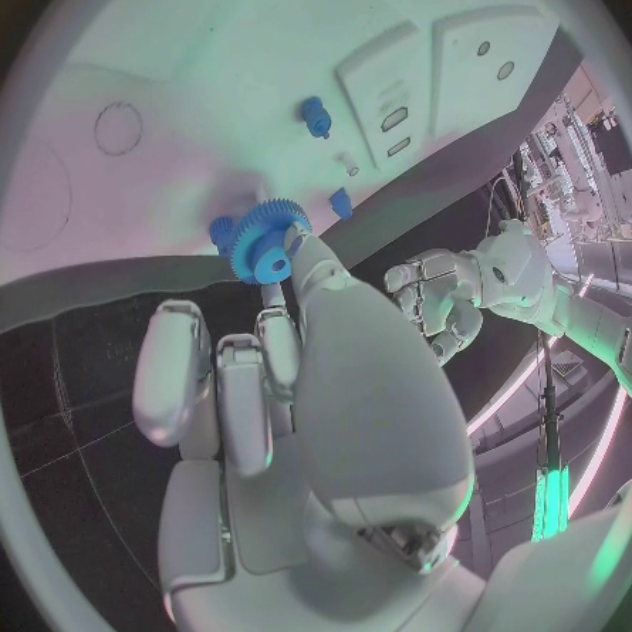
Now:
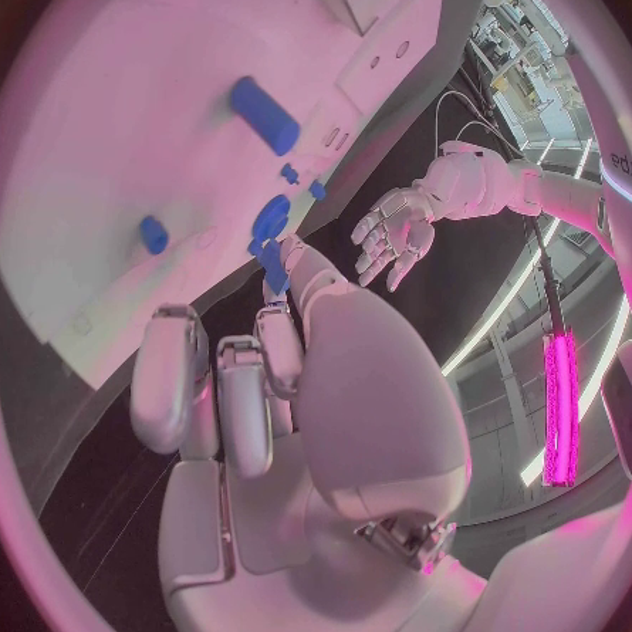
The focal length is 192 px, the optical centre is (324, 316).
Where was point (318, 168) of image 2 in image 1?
[355, 170]
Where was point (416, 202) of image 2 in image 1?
[466, 275]
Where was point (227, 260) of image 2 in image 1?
[174, 223]
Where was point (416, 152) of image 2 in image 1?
[442, 238]
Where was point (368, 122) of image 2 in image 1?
[427, 155]
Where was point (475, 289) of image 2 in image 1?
[463, 399]
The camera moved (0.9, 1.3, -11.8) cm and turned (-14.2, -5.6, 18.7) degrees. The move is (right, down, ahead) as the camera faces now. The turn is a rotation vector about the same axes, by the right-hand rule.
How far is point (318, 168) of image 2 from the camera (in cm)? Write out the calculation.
In image 1: (355, 170)
Lens distortion: too large to triangulate
Depth by eye ≈ 25.4 cm
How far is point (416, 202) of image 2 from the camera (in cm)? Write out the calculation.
In image 1: (466, 275)
Lens distortion: too large to triangulate
Depth by eye ≈ 26.4 cm
